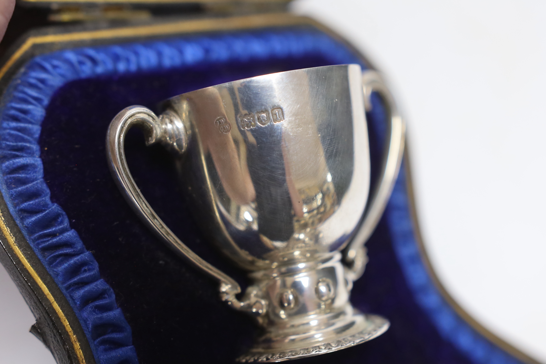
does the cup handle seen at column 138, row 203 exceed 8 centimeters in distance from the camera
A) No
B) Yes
B) Yes
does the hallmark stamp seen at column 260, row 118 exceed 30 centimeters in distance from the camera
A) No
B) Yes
A) No
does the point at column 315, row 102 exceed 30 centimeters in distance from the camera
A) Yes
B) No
B) No
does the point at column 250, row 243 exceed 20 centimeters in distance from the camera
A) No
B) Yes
A) No
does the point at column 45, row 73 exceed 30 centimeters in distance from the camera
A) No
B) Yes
A) No
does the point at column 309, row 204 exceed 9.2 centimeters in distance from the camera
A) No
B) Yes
B) Yes
